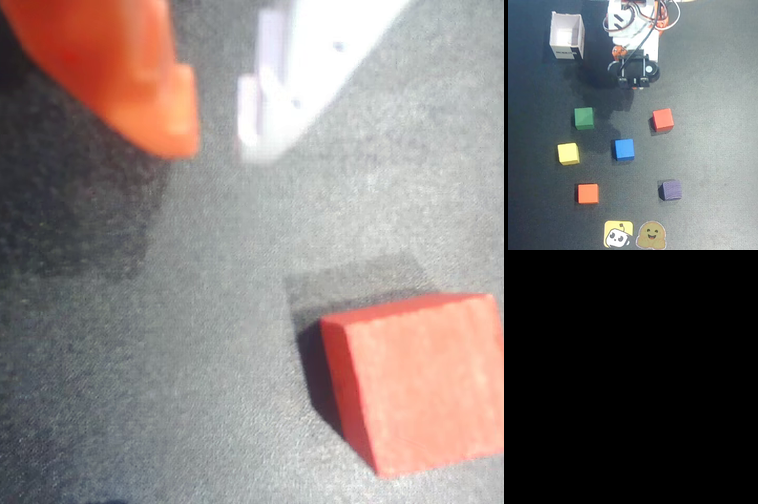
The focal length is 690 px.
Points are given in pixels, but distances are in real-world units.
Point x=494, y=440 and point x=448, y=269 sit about 26 millimeters from each other.
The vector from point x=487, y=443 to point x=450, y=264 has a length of 27 millimeters.
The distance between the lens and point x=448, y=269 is 99 millimeters.
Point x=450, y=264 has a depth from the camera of 99 millimeters.
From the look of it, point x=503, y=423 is 83 millimeters from the camera.
